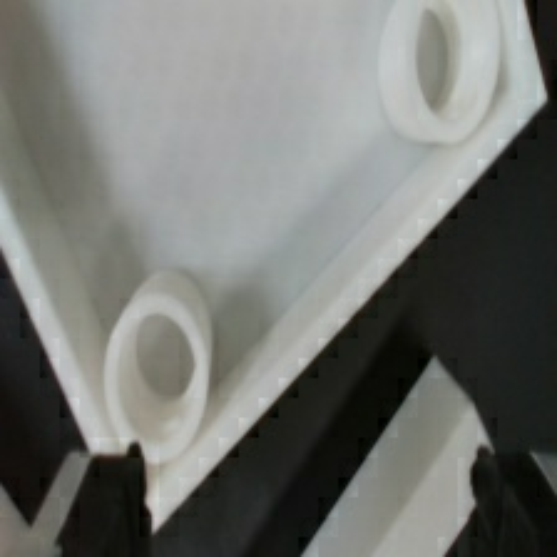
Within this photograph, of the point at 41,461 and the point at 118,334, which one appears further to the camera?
the point at 41,461

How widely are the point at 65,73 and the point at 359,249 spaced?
0.365ft

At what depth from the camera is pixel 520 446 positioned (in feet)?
0.59

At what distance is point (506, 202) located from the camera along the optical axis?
0.17 meters

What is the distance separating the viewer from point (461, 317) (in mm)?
170

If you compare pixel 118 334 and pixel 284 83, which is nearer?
pixel 118 334

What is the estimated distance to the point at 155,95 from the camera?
0.472 feet

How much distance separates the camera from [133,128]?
144 millimetres

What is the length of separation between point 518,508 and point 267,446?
108 mm

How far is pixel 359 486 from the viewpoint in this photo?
167mm

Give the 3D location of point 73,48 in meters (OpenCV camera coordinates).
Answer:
(-0.074, -0.045, 0.139)

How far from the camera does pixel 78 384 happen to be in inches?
5.02

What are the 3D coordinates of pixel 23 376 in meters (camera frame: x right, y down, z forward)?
(-0.098, 0.022, 0.149)

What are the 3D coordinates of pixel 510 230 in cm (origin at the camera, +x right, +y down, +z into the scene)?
(9.8, -1.1, 16.9)

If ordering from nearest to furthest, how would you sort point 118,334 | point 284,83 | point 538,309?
point 118,334
point 284,83
point 538,309

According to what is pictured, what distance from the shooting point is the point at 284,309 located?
15.8 centimetres

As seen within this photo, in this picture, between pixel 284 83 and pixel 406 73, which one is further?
pixel 284 83

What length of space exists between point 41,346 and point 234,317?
73mm

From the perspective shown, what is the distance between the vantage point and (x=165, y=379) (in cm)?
15.6

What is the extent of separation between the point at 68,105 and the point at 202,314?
6.3 centimetres

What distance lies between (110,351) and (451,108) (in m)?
0.13

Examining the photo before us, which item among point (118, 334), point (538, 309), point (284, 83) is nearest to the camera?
point (118, 334)

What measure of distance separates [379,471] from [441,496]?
2.4 cm
